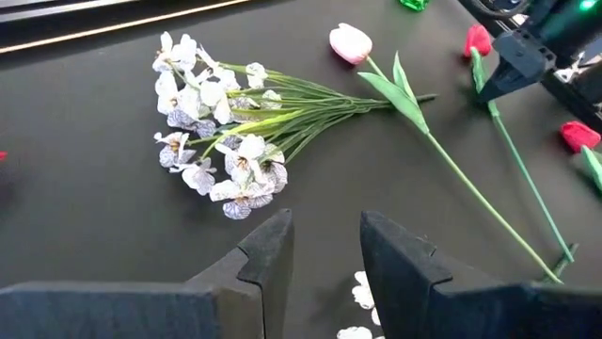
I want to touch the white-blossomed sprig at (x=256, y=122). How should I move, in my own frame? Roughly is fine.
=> left by 0.04 meters, up by 0.01 meters and forward by 0.12 meters
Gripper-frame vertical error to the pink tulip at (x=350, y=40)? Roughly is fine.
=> up by 0.08 meters
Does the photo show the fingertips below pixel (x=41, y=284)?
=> nope
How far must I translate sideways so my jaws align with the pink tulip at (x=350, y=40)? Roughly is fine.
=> right by 0.04 meters
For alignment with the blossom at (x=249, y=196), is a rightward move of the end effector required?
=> nope
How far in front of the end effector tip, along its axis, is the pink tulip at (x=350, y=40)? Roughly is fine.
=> roughly 0.25 meters
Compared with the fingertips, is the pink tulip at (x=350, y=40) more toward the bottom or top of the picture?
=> top
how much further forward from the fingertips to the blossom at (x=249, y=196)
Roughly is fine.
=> roughly 0.08 meters
